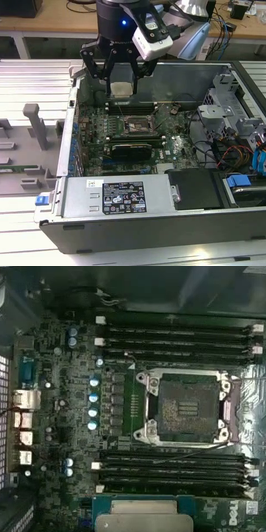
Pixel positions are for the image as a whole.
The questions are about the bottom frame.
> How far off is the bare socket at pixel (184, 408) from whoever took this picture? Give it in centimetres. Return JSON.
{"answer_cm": 33.5}
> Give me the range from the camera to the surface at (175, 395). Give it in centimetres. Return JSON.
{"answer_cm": 33.5}
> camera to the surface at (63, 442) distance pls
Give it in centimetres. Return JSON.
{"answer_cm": 33.1}
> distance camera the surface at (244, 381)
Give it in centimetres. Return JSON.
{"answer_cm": 34.0}
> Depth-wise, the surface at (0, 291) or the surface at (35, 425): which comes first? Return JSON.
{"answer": "surface at (0, 291)"}
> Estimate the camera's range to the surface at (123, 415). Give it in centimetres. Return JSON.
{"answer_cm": 33.5}
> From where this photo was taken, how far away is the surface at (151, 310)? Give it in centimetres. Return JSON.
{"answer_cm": 33.7}
